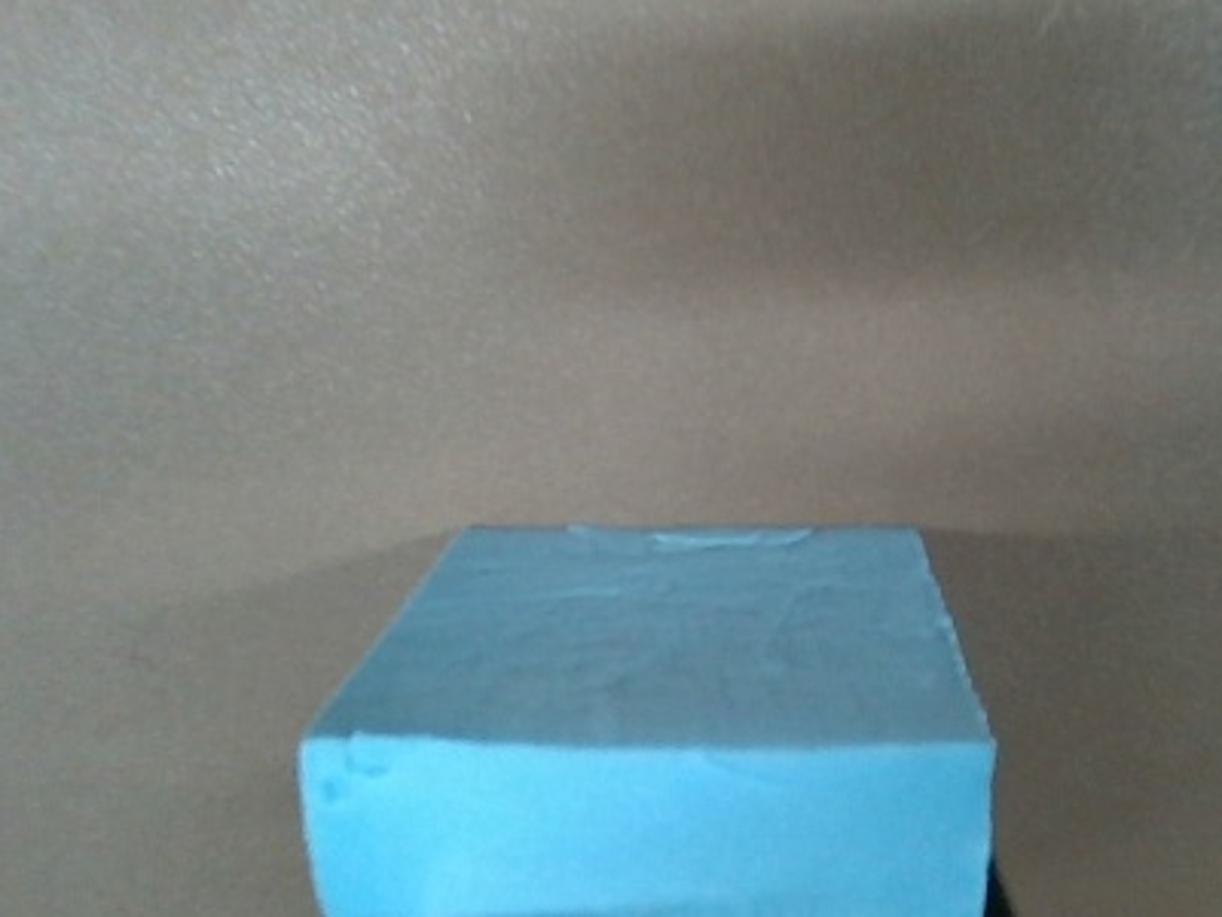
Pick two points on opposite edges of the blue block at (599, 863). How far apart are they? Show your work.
Actual size ≈ 6.1 cm
Opposite edges: (313, 863), (985, 863)
Size in the image = 985 - 313 = 672 px
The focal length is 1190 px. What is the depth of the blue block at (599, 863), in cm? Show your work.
Depth = focal length · actual size / size in the image = 1190 · 6.1 / 672 = 10.8 cm
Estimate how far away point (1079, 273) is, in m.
0.15
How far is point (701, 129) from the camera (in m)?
0.14
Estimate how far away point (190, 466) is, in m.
0.15
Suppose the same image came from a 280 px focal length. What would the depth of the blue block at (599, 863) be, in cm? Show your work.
Depth = focal length · actual size / size in the image = 280 · 6.1 / 672 = 2.5 cm
